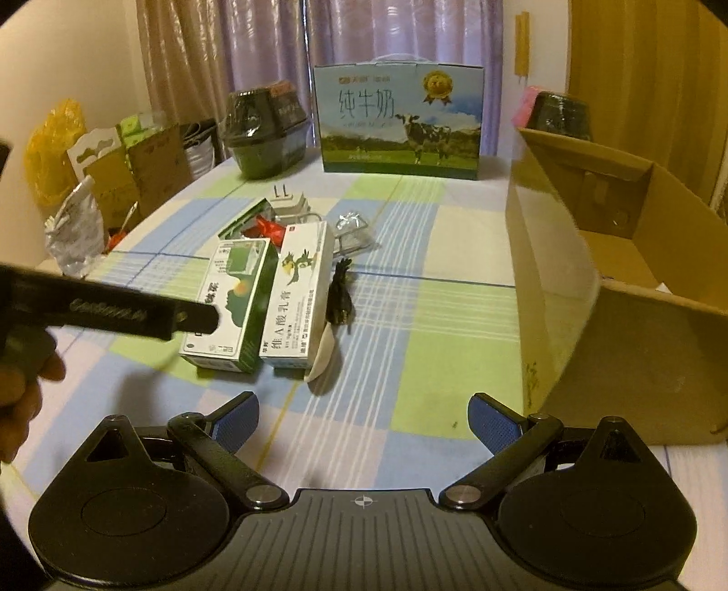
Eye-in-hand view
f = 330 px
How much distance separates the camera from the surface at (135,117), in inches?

40 inches

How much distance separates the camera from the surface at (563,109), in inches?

14 inches

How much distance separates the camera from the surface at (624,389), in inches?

6 inches

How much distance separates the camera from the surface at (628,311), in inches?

5 inches

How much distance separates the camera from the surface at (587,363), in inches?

6 inches

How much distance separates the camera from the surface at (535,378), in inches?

8 inches

